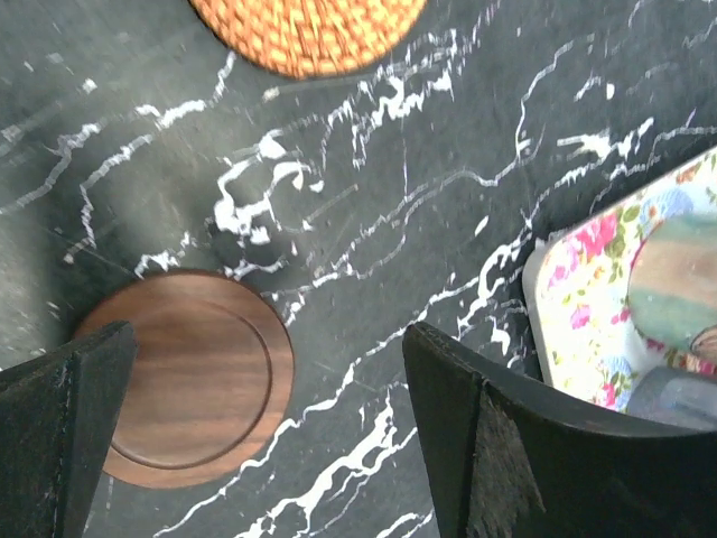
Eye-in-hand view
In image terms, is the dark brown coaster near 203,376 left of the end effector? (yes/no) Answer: yes
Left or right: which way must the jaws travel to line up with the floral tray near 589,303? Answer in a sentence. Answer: To reach the floral tray near 589,303, the hand has to go right.
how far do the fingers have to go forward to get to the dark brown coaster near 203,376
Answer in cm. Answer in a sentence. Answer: To be level with the dark brown coaster near 203,376, the gripper must still advance 0.9 centimeters.
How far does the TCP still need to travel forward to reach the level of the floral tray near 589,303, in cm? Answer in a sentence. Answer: Along the tool axis, the floral tray near 589,303 sits beyond the tool tip by 6.9 centimeters.
